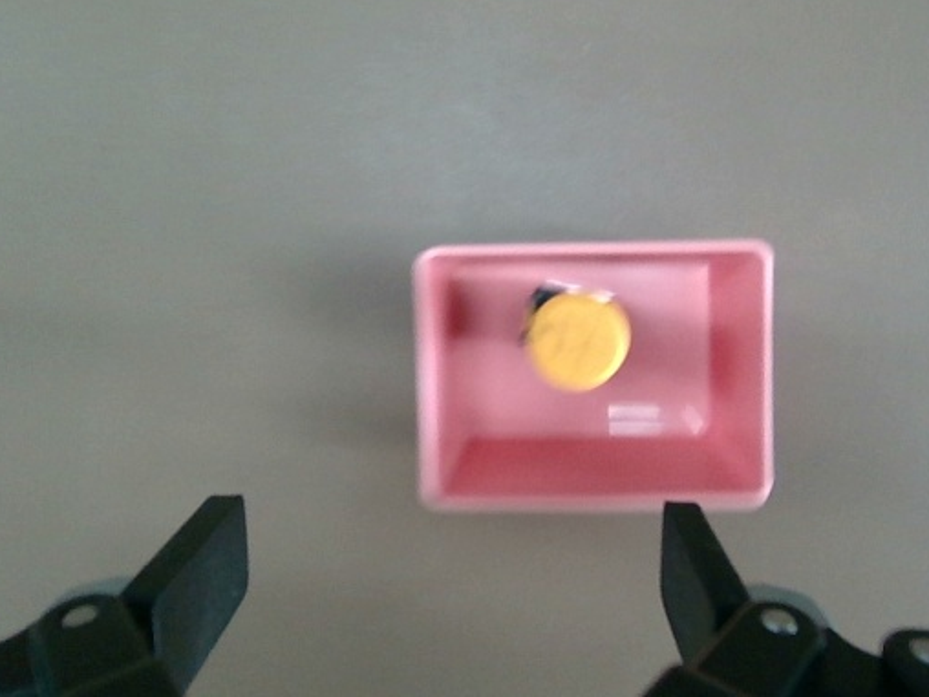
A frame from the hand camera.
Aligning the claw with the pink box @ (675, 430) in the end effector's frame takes 9.8 cm right and 5.0 cm down.
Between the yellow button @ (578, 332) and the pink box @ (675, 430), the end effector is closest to the yellow button.
